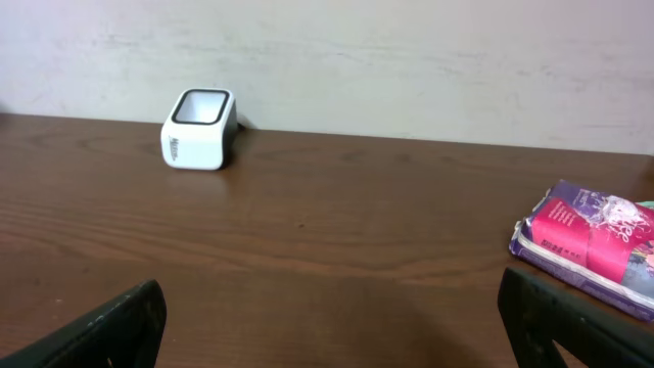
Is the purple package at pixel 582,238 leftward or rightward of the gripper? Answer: From the hand's current position, the purple package at pixel 582,238 is to the right.
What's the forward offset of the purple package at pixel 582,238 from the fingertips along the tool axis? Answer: Along where the gripper points, the separation between its tips and the purple package at pixel 582,238 is 18.8 cm.
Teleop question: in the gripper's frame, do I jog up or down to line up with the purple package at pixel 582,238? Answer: In gripper coordinates, the vertical direction toward the purple package at pixel 582,238 is down.
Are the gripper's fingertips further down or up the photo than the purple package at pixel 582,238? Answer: The gripper's fingertips are further down in the photo.
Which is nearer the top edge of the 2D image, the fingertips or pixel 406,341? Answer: The fingertips are closer to the top edge than pixel 406,341.
